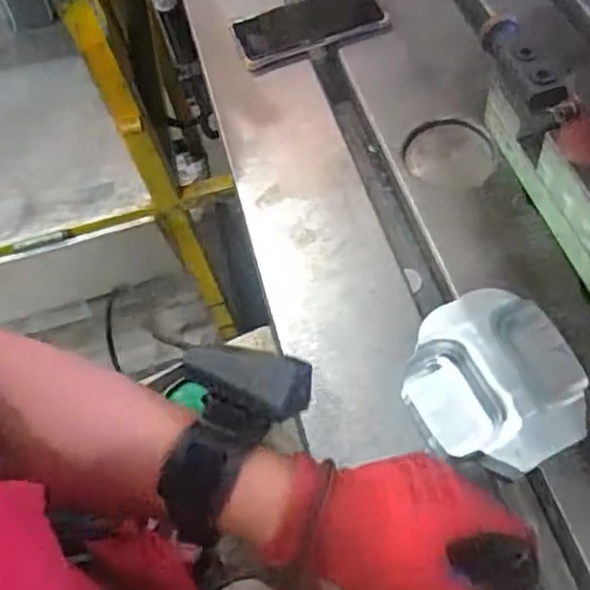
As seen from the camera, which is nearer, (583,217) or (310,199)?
(583,217)

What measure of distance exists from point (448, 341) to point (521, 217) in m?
0.153

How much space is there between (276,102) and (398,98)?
0.404 feet

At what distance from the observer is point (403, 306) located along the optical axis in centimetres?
52.8

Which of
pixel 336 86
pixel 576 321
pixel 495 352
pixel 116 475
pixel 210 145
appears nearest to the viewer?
pixel 116 475

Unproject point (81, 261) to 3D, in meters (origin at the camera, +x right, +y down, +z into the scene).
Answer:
(-0.320, -0.058, 1.052)

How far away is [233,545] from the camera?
1.795 ft

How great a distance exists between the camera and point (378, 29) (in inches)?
26.24

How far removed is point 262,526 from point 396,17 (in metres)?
0.534

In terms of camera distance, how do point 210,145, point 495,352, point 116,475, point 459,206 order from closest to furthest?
1. point 116,475
2. point 495,352
3. point 459,206
4. point 210,145

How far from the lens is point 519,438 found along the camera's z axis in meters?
0.411

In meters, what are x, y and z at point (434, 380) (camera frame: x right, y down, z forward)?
(0.097, 0.057, 0.459)

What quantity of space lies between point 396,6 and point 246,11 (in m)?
0.169

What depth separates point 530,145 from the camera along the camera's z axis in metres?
0.520

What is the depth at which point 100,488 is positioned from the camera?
35.6 cm

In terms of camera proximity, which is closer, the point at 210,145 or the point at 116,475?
the point at 116,475

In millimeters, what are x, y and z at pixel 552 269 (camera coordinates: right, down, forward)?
(206, -20, 510)

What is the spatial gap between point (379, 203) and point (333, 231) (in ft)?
0.254

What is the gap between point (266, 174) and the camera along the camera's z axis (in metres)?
0.602

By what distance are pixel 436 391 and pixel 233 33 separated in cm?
44.3

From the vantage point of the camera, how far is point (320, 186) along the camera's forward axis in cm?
58.2

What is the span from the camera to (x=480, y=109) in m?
0.595

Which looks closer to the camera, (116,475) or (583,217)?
(116,475)
